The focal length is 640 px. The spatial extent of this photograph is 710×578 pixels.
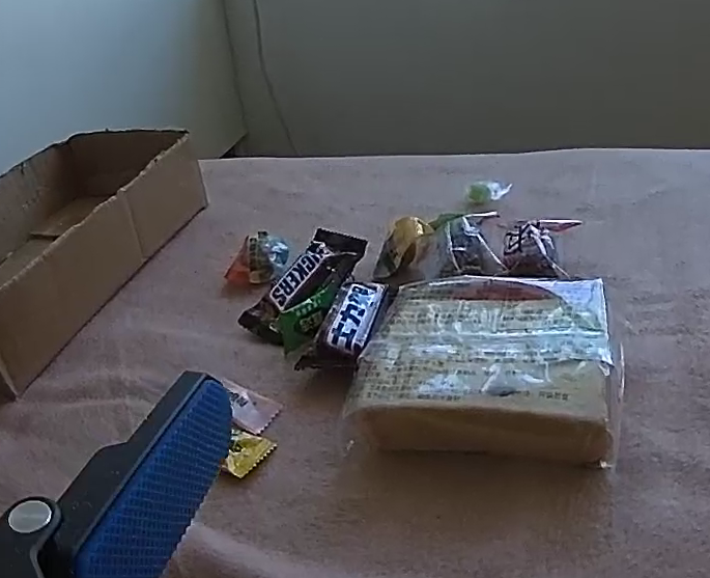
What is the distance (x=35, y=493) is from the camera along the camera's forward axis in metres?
0.28

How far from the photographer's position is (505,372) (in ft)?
0.82

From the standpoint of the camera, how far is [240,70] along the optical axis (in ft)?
3.14

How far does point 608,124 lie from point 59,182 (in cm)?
70.1

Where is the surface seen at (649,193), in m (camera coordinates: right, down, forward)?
(0.207, -0.065, 0.414)

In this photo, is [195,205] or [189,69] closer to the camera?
[195,205]

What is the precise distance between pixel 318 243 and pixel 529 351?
0.18m

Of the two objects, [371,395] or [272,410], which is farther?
[272,410]

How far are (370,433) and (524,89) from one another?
2.268 ft

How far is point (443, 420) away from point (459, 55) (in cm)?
69.8

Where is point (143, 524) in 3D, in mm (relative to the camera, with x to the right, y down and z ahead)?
(-32, 34, 85)

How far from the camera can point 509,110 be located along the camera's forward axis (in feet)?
2.79

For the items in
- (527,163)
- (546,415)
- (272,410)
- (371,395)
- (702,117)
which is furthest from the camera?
(702,117)

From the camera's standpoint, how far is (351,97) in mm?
914

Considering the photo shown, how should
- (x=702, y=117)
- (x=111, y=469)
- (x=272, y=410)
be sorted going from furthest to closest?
(x=702, y=117), (x=272, y=410), (x=111, y=469)

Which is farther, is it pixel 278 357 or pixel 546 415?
pixel 278 357

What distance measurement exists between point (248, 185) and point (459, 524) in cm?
37.4

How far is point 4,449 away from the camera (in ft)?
1.01

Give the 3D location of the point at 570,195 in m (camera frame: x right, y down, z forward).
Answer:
(0.153, -0.066, 0.433)

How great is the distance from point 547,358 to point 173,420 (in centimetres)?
18.8

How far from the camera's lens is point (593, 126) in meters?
0.82

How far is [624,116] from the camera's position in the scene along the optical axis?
805 millimetres

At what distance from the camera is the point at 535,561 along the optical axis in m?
0.21
